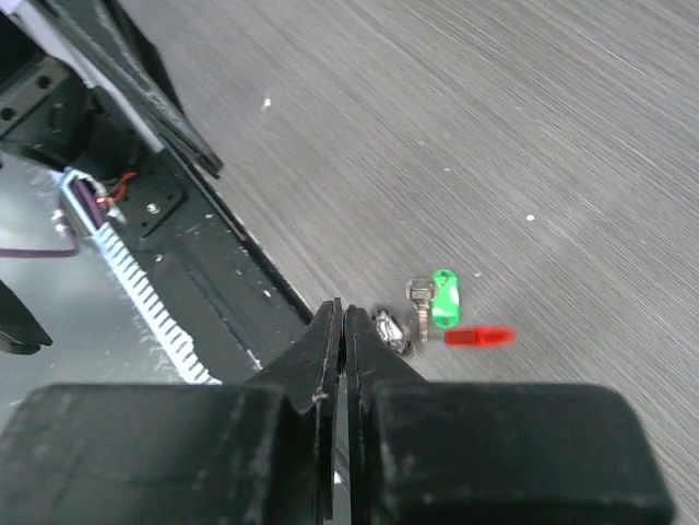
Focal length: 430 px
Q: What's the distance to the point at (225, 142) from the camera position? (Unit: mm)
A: 439 mm
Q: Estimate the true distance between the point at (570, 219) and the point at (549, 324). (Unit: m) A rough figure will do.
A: 0.08 m
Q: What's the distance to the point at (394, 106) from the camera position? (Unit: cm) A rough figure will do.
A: 39 cm
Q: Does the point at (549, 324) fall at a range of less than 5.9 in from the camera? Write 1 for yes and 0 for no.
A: 0
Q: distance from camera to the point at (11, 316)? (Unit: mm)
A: 153 mm
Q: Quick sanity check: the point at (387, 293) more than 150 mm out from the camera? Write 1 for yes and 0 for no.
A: 1
